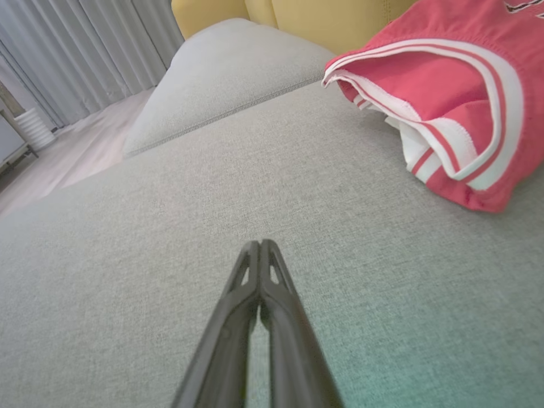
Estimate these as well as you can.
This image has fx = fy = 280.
the spot at pixel x=50, y=382 depth (from camera): 0.156 metres
the spot at pixel x=462, y=306 depth (from camera): 0.132 metres
the spot at pixel x=381, y=120 depth (from camera): 0.264 metres
the spot at pixel x=366, y=195 depth (from camera): 0.196 metres
the spot at pixel x=351, y=223 depth (from camera): 0.182 metres
the spot at pixel x=228, y=21 depth (from camera): 2.122 metres
the spot at pixel x=395, y=335 distance from lens: 0.131 metres
estimated 3D distance, the spot at pixel x=351, y=223 to the spot at pixel x=381, y=120: 0.129 metres
